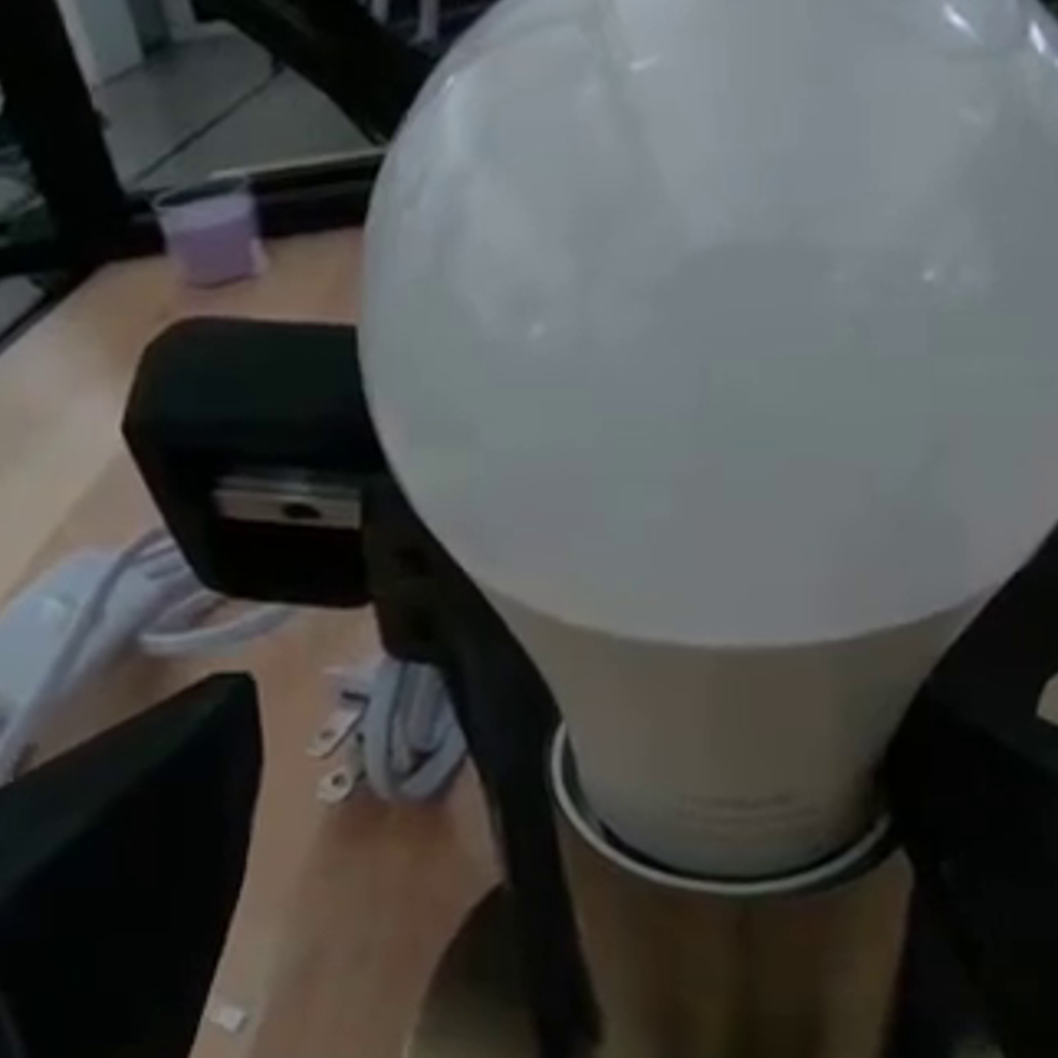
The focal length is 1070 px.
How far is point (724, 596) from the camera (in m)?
0.07
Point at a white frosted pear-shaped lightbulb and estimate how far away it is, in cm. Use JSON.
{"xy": [757, 248], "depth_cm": 6.5}
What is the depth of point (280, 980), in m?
0.19
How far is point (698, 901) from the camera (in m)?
0.10
